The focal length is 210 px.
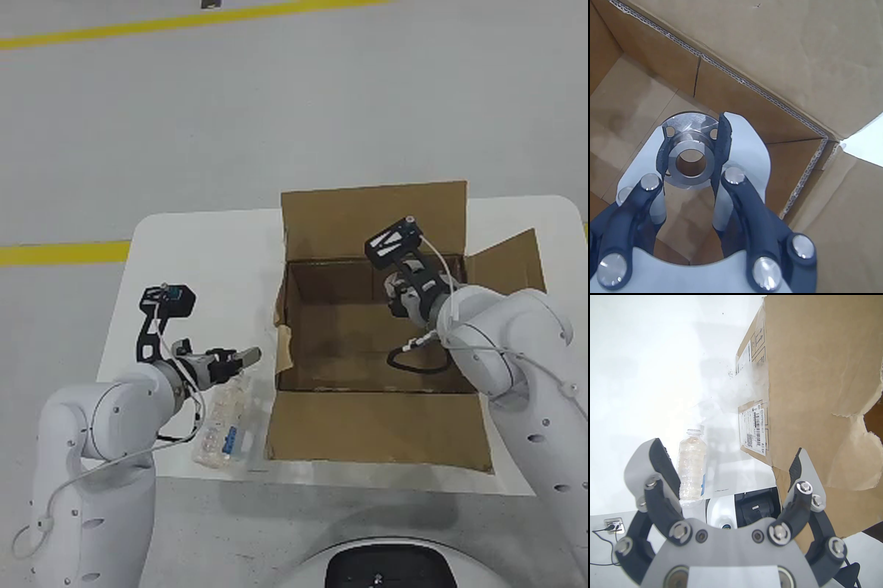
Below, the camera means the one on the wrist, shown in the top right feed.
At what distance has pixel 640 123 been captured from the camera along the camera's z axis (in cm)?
31.4

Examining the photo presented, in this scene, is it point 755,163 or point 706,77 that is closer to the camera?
point 755,163

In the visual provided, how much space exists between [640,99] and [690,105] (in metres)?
0.085

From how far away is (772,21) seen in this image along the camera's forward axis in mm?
169

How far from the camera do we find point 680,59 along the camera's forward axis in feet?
0.706

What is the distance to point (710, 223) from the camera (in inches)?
13.28

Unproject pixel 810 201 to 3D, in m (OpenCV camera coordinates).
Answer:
(0.069, 0.054, 0.217)

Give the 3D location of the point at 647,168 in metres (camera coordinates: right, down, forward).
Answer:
(-0.044, 0.012, 0.093)

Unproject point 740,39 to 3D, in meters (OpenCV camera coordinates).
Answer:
(0.002, -0.093, 0.177)

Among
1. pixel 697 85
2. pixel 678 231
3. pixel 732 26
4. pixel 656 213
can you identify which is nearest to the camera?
pixel 656 213

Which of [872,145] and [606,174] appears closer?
[606,174]

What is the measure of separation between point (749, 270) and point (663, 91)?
0.317m

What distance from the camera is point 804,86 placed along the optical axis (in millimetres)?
200

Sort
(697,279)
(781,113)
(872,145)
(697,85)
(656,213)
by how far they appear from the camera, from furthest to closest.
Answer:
(872,145) > (697,85) > (781,113) > (656,213) > (697,279)

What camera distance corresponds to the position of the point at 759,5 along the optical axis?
0.162m

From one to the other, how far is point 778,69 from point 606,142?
0.918 feet

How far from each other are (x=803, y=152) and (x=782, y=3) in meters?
0.149

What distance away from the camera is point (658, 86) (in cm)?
32.0

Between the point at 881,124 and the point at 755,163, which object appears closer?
the point at 755,163

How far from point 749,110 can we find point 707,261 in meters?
0.212

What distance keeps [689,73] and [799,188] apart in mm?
180

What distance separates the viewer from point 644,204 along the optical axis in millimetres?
76

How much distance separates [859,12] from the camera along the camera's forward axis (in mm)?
159
